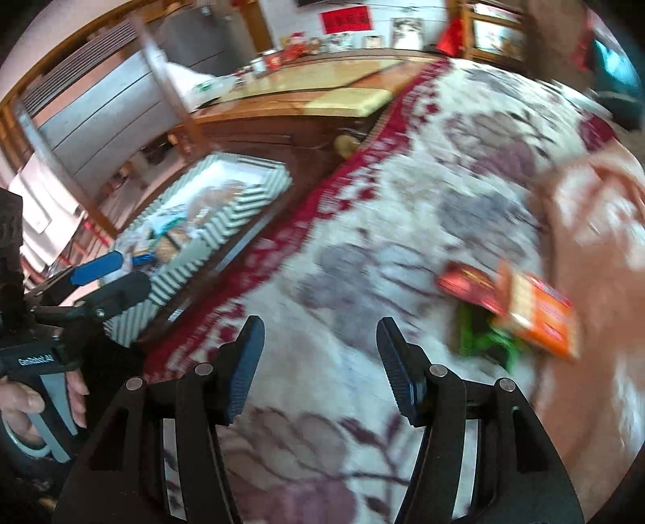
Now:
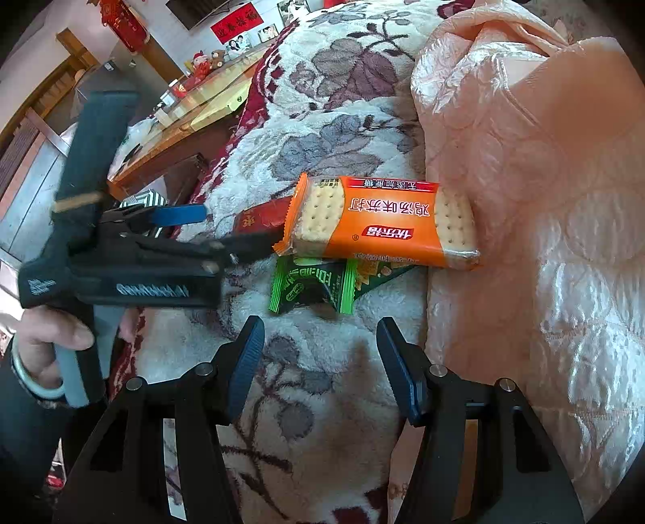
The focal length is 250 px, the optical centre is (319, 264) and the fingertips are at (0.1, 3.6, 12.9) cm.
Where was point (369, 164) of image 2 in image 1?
[517, 254]
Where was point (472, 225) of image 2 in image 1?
[581, 337]
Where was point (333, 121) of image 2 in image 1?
[491, 195]
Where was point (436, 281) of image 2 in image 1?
[549, 364]
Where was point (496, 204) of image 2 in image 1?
[594, 329]
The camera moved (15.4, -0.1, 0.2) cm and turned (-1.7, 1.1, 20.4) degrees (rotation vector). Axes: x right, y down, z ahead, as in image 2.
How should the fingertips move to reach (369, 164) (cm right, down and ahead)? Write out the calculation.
In image 1: (517, 254)
Lens distortion: too large to triangulate
Depth by eye: about 21.5 cm
Right of the camera: about 4.6 cm
Down from the camera: about -9.2 cm
Offset = (right, down, depth) - fingertips = (4.6, -9.2, 21.5) - (0.1, 3.6, 12.9) = (4.5, -12.8, 8.6) cm
Between the fingers? no
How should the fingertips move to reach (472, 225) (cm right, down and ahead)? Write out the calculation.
In image 1: (581, 337)
Lens distortion: too large to triangulate
Depth by eye: about 12.1 cm
Right of the camera: about 8.7 cm
Down from the camera: about -2.2 cm
Offset = (right, down, depth) - fingertips = (8.7, -2.2, 12.1) - (0.1, 3.6, 12.9) = (8.6, -5.8, -0.8) cm
Between the fingers? no
